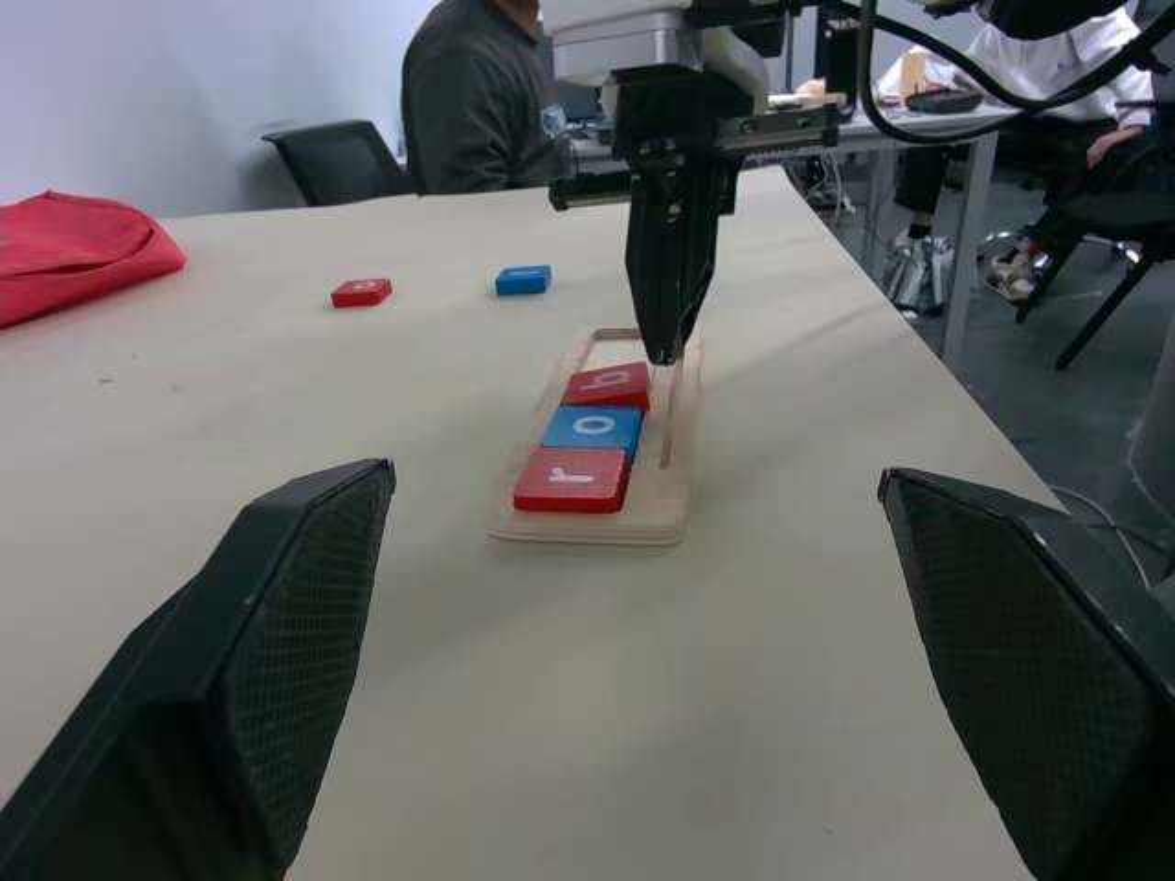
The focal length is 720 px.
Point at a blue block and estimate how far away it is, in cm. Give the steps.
Pixel: (577, 426)
Opposite edges: (552, 420), (638, 437)
Span in the image = √((638 − 552)² + (437 − 420)²) = 88 px
Actual span ≈ 2.8 cm
Depth = focal length × actual span / span in the image = 720 × 2.8 / 88 = 22.9 cm
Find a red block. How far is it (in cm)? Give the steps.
Pixel: (573, 481)
Opposite edges: (518, 480), (626, 480)
Span in the image = 626 − 518 = 108 px
Actual span ≈ 3.1 cm
Depth = focal length × actual span / span in the image = 720 × 3.1 / 108 = 20.7 cm
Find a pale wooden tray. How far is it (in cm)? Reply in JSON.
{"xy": [654, 512], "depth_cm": 19.6}
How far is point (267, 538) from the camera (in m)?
0.07
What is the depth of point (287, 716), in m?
0.07
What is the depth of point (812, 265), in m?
0.41
